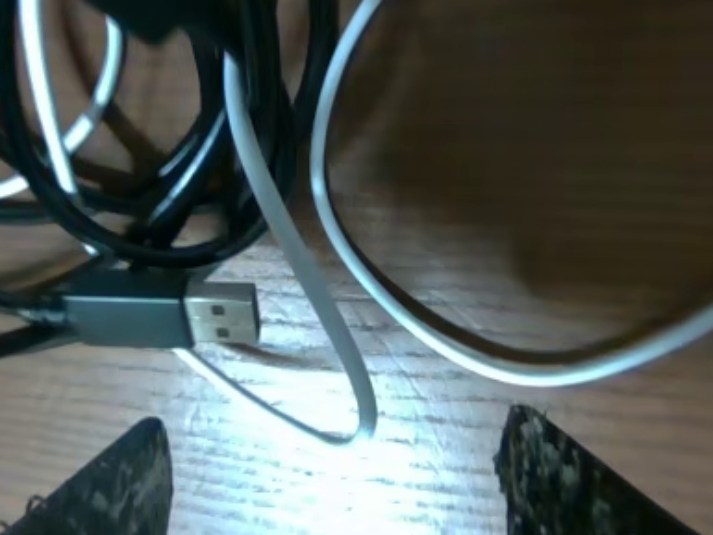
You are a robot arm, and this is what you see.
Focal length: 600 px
Work out how far the spot at pixel <176, 184> is from the spot at pixel <276, 297>. (Unit: inches) Just about 1.3 inches.
Work out how far the spot at pixel <680, 17> is from the spot at pixel <13, 471>. (Unit: inches) Just about 7.3 inches.
Work out how far the spot at pixel <158, 313> is from the spot at pixel <508, 269>. (Unit: inches) Just about 2.7 inches.
What's the depth to the spot at pixel <680, 17> (inches)? It's about 4.3 inches away.
How much more depth does the spot at pixel <13, 471> have than the spot at pixel <176, 184> (inches)? 1.4 inches, approximately.
